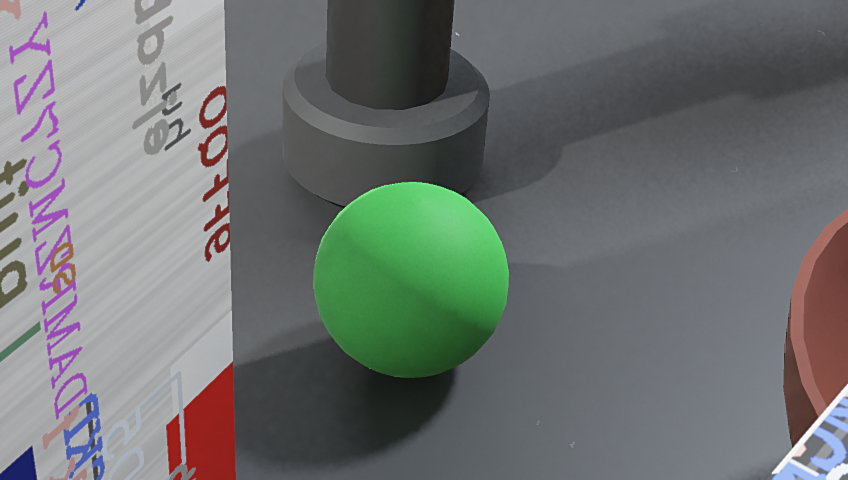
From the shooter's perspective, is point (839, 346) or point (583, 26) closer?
point (839, 346)

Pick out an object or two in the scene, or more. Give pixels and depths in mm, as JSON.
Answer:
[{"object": "ball", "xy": [411, 279], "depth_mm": 392}]

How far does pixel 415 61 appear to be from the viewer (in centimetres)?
47.3

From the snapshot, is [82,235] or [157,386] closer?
[82,235]

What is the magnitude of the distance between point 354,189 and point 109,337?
0.185 meters

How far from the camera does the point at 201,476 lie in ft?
1.215

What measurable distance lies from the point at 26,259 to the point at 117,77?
39mm

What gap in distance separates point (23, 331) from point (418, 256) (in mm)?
137

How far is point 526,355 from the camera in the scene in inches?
17.33

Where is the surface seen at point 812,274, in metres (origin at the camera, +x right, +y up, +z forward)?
(0.096, -0.009, 0.357)

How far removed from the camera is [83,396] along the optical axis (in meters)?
0.307

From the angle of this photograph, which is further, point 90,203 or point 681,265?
point 681,265

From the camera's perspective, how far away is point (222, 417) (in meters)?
0.369

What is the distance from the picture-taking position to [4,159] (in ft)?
0.843

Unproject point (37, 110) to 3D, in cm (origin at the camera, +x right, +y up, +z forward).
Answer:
(-7.0, 2.3, 26.1)

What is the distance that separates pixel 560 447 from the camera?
41.0 cm

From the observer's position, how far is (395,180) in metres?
0.481

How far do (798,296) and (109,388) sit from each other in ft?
0.532
